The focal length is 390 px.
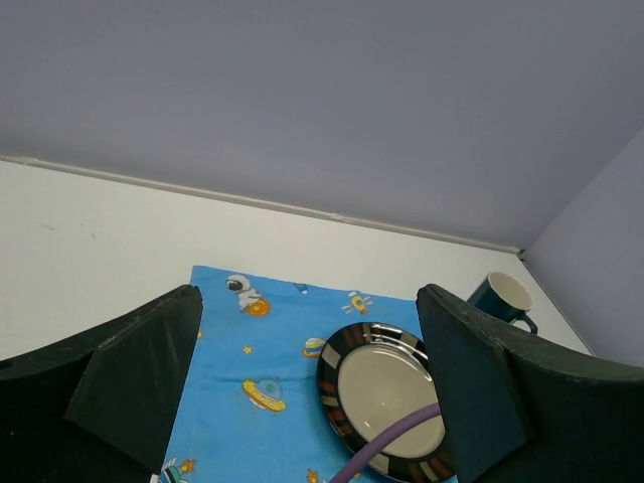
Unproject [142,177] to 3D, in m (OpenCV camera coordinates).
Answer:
(-0.319, -0.122, 0.685)

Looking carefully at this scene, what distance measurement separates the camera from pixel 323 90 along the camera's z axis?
63.6 cm

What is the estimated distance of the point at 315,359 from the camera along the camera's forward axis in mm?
527

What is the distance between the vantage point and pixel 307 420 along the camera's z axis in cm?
46.0

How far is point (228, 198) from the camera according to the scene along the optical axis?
727 mm

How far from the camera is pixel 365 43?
59.5 cm

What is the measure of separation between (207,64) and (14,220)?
0.340 m

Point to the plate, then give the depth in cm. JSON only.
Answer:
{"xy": [386, 386], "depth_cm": 53.0}

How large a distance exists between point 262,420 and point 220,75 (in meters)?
0.486

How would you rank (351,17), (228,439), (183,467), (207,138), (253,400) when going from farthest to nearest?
(207,138) > (351,17) > (253,400) > (228,439) > (183,467)

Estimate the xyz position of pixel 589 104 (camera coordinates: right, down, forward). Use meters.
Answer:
(0.505, -0.274, 0.744)

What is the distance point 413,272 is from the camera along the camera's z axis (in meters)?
0.763

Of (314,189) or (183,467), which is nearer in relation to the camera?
(183,467)

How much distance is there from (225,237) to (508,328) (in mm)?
587

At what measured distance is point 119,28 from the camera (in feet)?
1.719

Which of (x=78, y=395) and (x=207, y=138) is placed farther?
(x=207, y=138)

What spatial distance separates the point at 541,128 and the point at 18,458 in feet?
2.912

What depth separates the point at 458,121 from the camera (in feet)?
2.364
